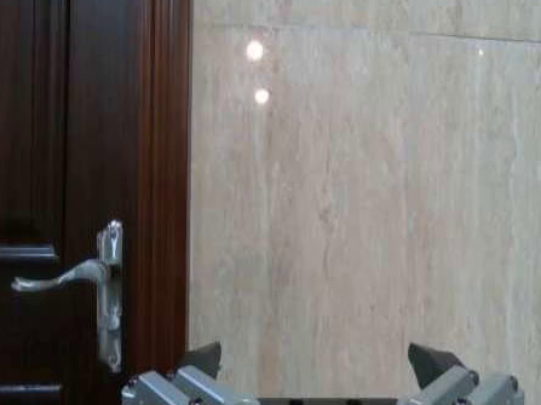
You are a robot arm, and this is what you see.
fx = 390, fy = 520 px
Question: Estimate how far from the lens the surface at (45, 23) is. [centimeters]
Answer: 56.3

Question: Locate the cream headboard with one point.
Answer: not in frame

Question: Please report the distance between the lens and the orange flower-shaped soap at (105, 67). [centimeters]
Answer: can't see any orange flower-shaped soap

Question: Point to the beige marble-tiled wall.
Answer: (400, 171)

